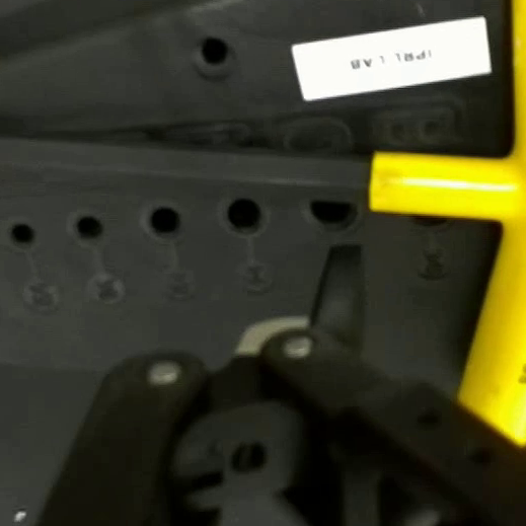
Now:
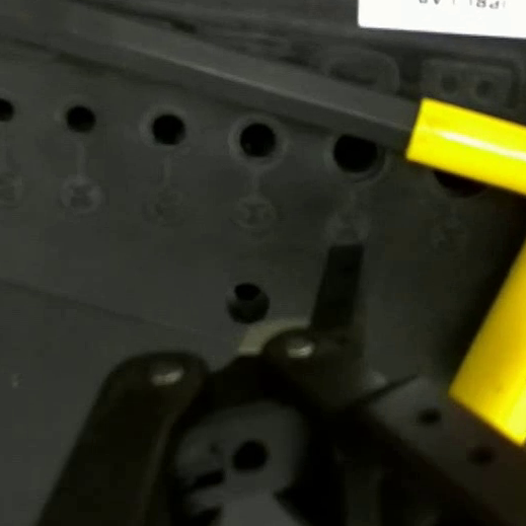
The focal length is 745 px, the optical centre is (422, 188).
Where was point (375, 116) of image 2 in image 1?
[331, 181]
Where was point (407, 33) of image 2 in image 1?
[349, 97]
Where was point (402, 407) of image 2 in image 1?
on the gripper
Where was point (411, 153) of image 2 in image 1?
[373, 205]
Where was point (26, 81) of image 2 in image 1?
[36, 206]
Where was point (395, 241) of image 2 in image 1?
[386, 271]
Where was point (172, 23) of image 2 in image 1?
[143, 133]
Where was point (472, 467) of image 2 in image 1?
on the gripper
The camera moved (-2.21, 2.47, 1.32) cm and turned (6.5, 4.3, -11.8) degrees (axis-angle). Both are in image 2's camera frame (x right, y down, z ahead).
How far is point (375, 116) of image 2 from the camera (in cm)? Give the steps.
Same point in image 1: (331, 181)
Lens distortion: small
Without the rotation = (331, 181) rotated by (-6.5, -4.3, 11.8) degrees = (268, 241)
Parallax in y = 241 - 116 = 125 px
Pixels from centre = 241 - 188 = 53 px
Depth = (focal length * move down - pixels from centre * move ahead) / parallax = (745 * 2.47 - 53 * 1.32) / 125 = (1840.15 - 69.96) / 125 = 1770.19 / 125 = 14.2 cm
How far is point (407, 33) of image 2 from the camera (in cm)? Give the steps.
Same point in image 1: (349, 97)
Lens distortion: small
Without the rotation = (349, 97) rotated by (-6.5, -4.3, 11.8) degrees = (305, 162)
Parallax in y = 162 - 33 = 129 px
Pixels from centre = 162 - 188 = -26 px
Depth = (focal length * move down - pixels from centre * move ahead) / parallax = (745 * 2.47 - (-26) * 1.32) / 129 = (1840.15 - (-34.32)) / 129 = 1874.47 / 129 = 14.5 cm
